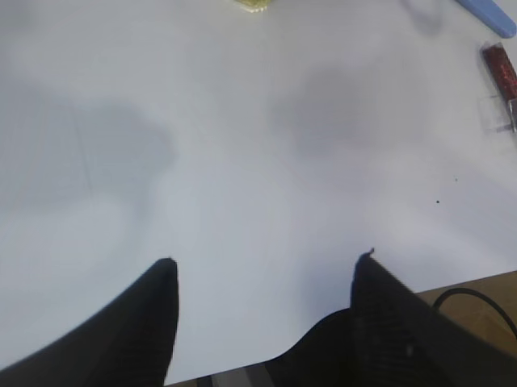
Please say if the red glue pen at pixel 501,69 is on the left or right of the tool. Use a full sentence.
To line up with the red glue pen at pixel 501,69, the gripper must shift right.

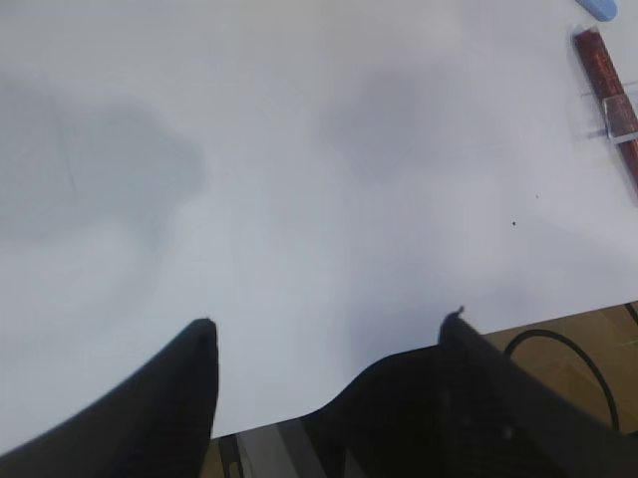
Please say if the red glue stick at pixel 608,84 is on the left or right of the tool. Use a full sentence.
To line up with the red glue stick at pixel 608,84, the gripper must shift right.

